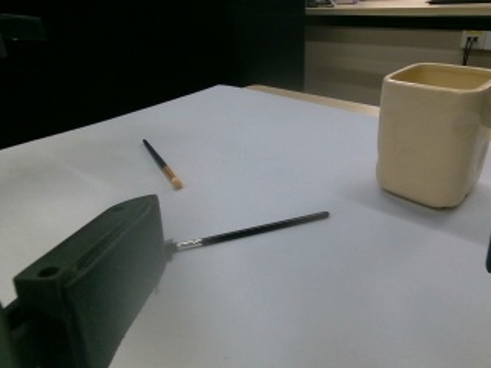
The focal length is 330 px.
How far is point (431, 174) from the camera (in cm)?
28.2
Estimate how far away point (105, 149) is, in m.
0.47
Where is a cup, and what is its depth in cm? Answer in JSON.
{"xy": [439, 97], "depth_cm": 25.1}
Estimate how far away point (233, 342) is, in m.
0.20
